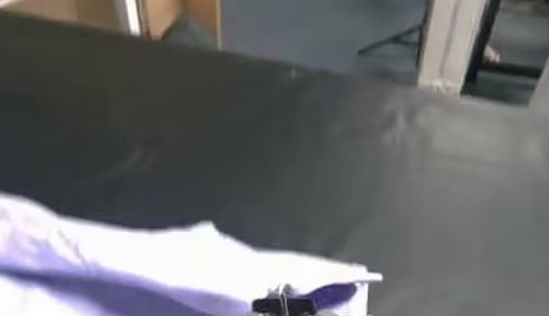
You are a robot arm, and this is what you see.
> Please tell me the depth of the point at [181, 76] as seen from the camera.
55.6 centimeters.
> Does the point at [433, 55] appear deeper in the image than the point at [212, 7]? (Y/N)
N.
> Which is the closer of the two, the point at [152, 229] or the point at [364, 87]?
The point at [152, 229].
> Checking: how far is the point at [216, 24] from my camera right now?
231.6 centimeters.
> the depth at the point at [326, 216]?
37.8 centimeters.
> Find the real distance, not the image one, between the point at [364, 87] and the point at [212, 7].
189.1 centimeters.
